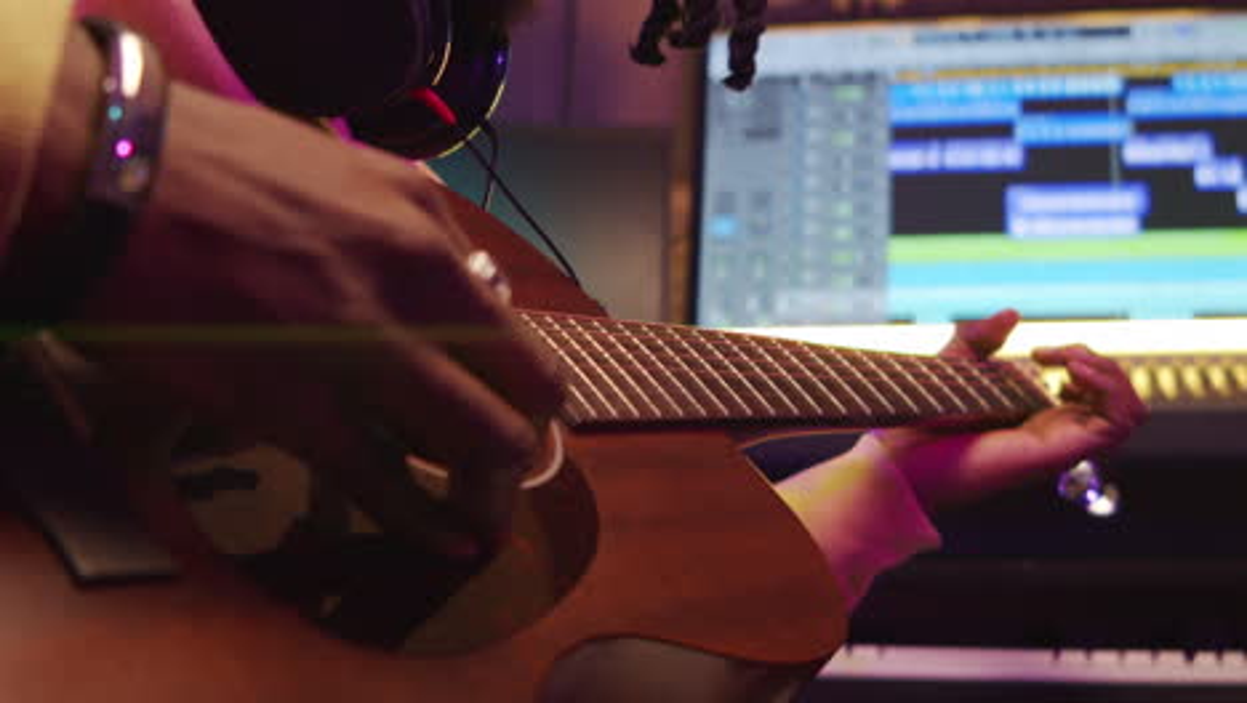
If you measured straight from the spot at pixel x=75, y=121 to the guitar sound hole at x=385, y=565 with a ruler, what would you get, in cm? The segment joining the spot at pixel x=75, y=121 and the guitar sound hole at x=385, y=565 has a length of 16 cm.
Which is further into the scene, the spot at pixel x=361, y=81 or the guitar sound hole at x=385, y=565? Between the spot at pixel x=361, y=81 and the guitar sound hole at x=385, y=565, the more distant from the lens is the spot at pixel x=361, y=81.
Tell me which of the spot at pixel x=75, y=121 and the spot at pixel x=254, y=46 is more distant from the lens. Between the spot at pixel x=75, y=121 and the spot at pixel x=254, y=46, the one lying at greater depth is the spot at pixel x=254, y=46.
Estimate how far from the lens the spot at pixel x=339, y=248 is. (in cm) The spot at pixel x=339, y=248 has a depth from the camera of 43 cm.
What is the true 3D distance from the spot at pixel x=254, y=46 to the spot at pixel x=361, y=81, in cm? The distance separating the spot at pixel x=254, y=46 and the spot at pixel x=361, y=81 is roughly 4 cm.
